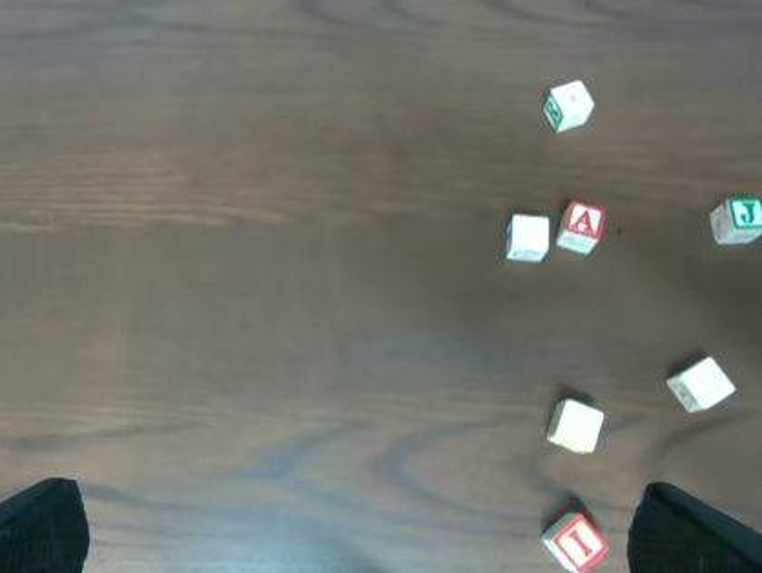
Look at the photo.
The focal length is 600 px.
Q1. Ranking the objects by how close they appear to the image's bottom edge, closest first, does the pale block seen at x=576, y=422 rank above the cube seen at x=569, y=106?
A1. yes

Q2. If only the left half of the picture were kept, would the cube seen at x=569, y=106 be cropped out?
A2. yes

